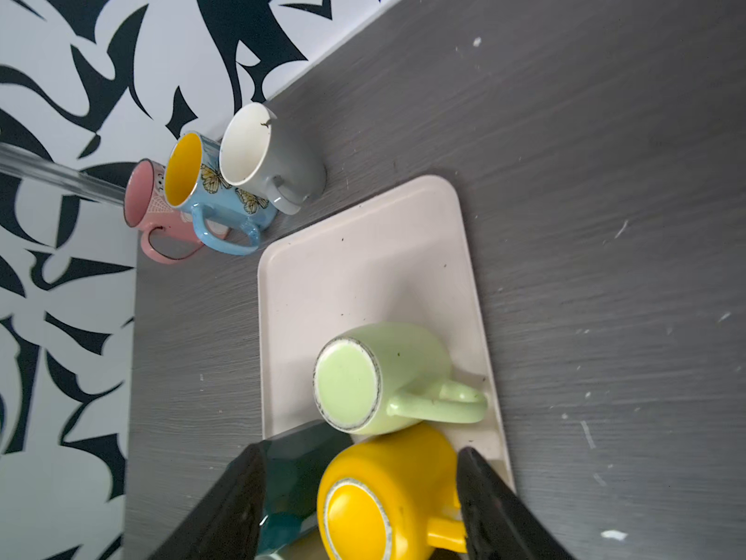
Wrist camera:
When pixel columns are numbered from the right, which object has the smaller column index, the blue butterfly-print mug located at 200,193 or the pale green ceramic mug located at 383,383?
the pale green ceramic mug

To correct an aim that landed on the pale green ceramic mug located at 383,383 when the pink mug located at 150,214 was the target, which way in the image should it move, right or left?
left

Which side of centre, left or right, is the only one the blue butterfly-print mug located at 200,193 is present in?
left

